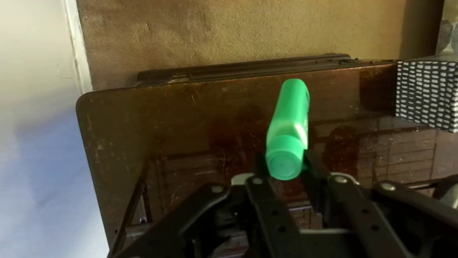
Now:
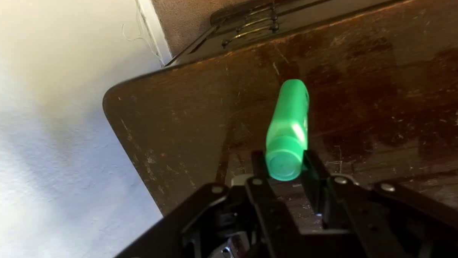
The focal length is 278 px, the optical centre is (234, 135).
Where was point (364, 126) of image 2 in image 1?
[236, 137]
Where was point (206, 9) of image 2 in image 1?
[134, 68]
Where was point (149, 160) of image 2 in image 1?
[99, 147]
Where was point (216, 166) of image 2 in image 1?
[147, 155]
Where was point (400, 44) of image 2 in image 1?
[252, 96]
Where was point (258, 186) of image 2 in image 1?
on the gripper
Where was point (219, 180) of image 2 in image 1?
[147, 166]
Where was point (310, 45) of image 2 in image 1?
[211, 89]
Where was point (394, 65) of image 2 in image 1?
[250, 106]
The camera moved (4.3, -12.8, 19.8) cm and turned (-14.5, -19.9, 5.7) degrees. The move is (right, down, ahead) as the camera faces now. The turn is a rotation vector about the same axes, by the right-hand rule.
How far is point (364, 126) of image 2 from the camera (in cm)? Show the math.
Match in image 1: (236, 137)
Lens distortion: small
Corrected for the turn = (236, 137) rotated by (14.5, 19.9, -5.7) degrees = (335, 57)
Shift in y = 57 - 126 = -69 px
Pixels from centre = 57 - 135 = -78 px
Depth = (focal length * move down - pixels from centre * move ahead) / shift = (278 * (-12.8) - (-78) * 19.8) / (-69) = (-3558.4 - (-1544.4)) / (-69) = -2014 / (-69) = 29.2 cm
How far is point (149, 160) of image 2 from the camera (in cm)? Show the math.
Match in image 1: (99, 147)
Lens distortion: small
Corrected for the turn = (99, 147) rotated by (14.5, 19.9, -5.7) degrees = (202, 85)
Shift in y = 85 - 160 = -75 px
Pixels from centre = 85 - 135 = -50 px
Depth = (focal length * move down - pixels from centre * move ahead) / shift = (278 * (-12.8) - (-50) * 19.8) / (-75) = (-3558.4 - (-990)) / (-75) = -2568.4 / (-75) = 34.2 cm
